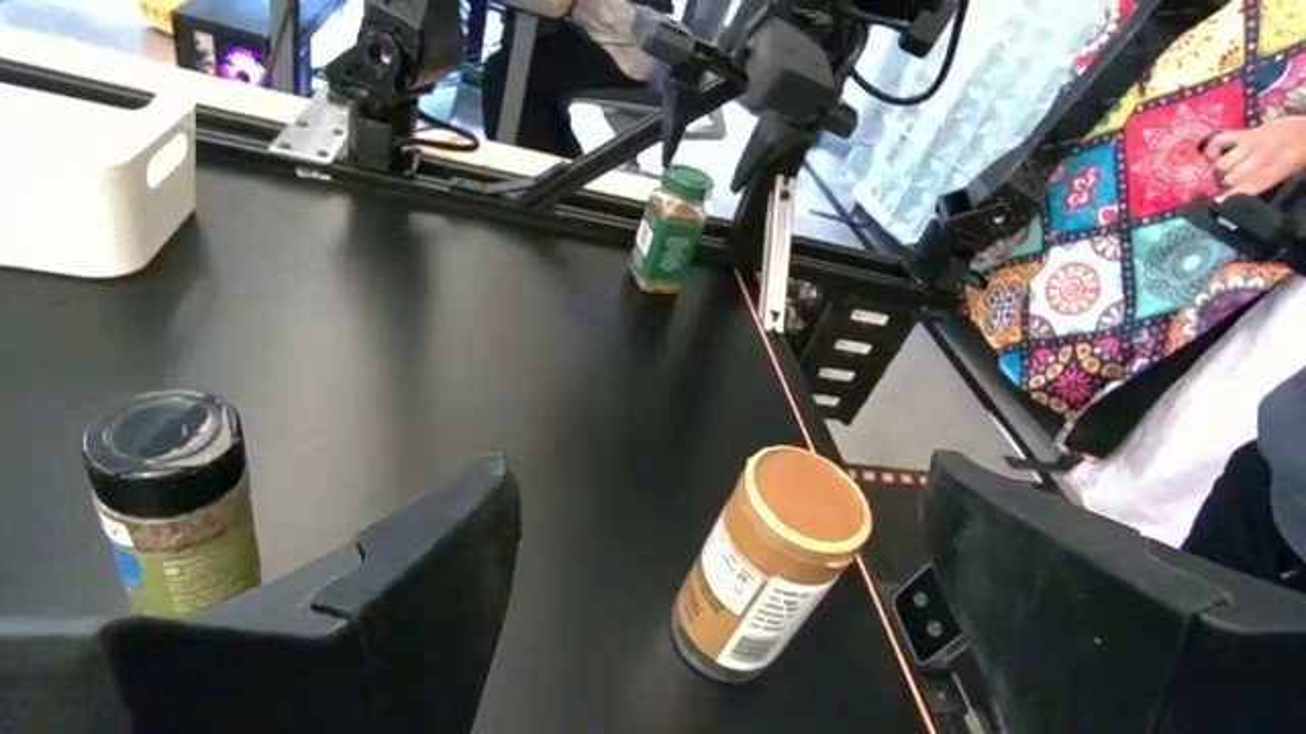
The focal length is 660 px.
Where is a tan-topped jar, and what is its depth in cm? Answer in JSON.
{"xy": [772, 561], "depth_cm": 27.3}
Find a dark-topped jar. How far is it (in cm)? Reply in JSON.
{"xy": [174, 500], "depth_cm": 21.6}
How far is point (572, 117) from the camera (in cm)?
236.1
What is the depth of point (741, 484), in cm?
28.7
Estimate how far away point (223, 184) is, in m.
0.54
